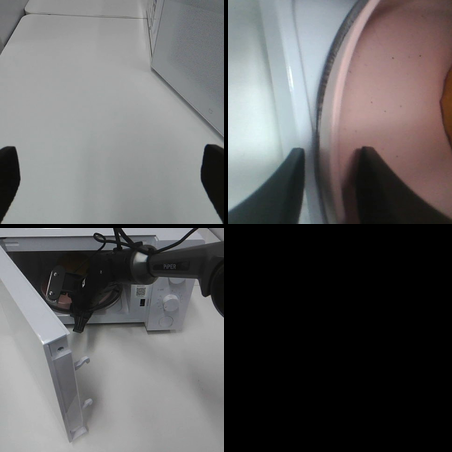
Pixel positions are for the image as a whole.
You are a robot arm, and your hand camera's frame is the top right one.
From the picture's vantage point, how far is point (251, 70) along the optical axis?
0.516ft

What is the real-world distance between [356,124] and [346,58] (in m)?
0.037

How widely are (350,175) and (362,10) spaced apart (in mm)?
73

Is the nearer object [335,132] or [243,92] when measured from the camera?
[335,132]

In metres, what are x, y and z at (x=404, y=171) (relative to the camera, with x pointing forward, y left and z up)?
(0.141, -0.034, -0.031)

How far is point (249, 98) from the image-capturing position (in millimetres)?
155

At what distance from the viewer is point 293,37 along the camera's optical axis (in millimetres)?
127

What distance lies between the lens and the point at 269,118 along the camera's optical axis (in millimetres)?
159

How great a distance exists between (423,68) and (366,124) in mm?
52

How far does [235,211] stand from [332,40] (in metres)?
0.100

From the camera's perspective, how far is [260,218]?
0.067 m

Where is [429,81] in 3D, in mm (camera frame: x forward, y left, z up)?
(156, -53, 19)

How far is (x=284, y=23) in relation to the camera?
126 mm

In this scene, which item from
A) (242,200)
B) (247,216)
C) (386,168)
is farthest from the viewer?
(242,200)

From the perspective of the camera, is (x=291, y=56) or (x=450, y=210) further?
(x=450, y=210)

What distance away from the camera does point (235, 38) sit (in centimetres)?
15.5

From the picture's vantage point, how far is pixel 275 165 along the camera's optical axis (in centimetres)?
15.7
